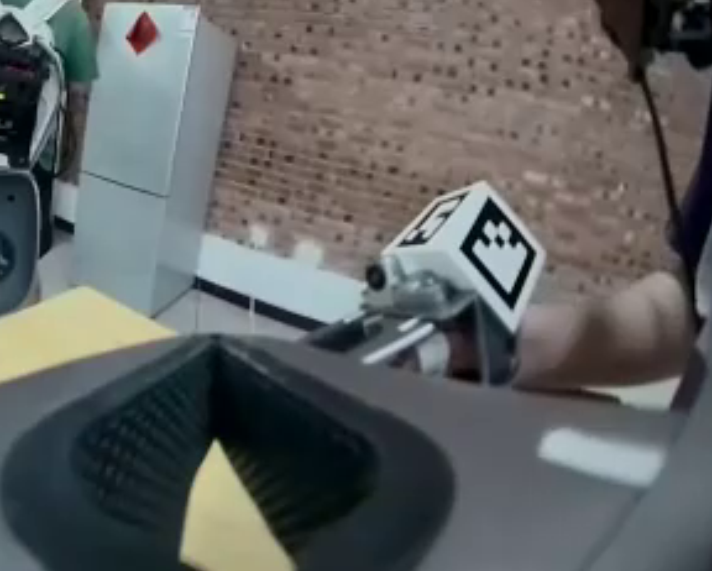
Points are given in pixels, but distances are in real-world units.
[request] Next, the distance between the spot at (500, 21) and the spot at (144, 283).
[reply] Roughly 82.3in.
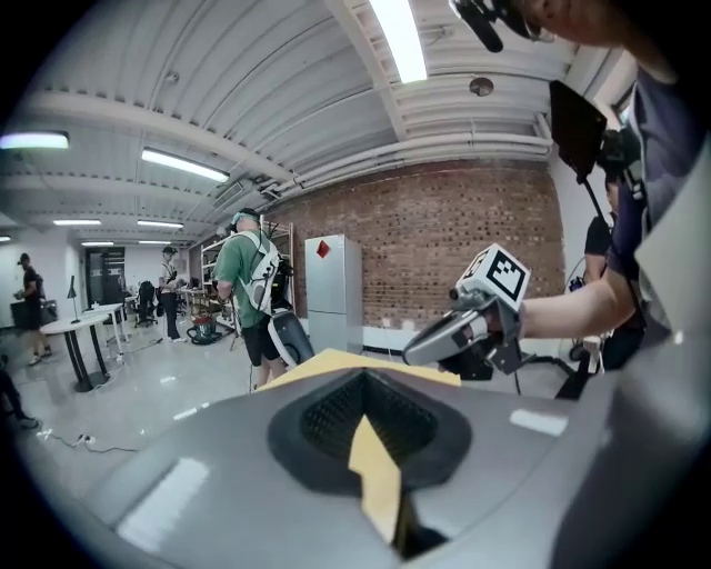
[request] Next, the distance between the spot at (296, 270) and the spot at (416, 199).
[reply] Roughly 83.8in.
